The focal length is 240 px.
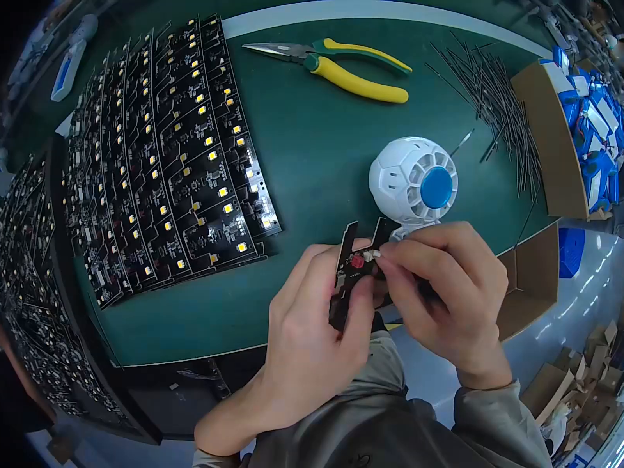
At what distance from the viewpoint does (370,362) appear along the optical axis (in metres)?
0.33

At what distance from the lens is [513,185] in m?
0.20

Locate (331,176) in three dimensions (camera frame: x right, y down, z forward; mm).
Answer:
(15, -45, 183)

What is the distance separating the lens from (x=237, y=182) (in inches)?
6.74

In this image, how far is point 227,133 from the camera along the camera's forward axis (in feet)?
0.55

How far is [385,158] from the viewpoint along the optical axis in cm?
14.4

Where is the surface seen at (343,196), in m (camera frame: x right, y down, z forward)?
(0.025, -0.029, 0.187)

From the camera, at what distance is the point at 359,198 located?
0.19 m

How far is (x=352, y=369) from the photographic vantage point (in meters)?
0.13

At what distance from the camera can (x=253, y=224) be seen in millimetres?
173

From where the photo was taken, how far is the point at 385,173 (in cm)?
14.2
